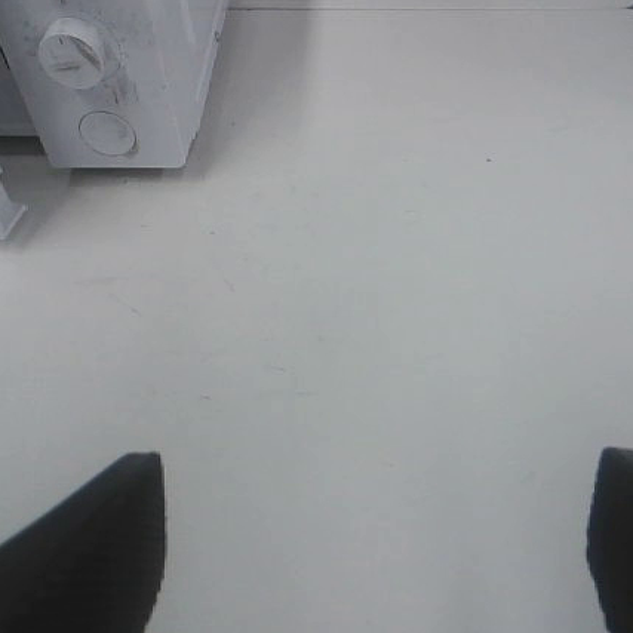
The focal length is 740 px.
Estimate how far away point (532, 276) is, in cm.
47.7
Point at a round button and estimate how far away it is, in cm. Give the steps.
Pixel: (105, 132)
Endpoints: (80, 133), (135, 133)
Apparent size = 135 - 80 = 55 px
Real size ≈ 3.5 cm
Distance = focal length * real size / apparent size = 740 * 3.5 / 55 = 47.1 cm
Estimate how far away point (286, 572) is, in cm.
35.4
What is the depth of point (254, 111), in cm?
58.5
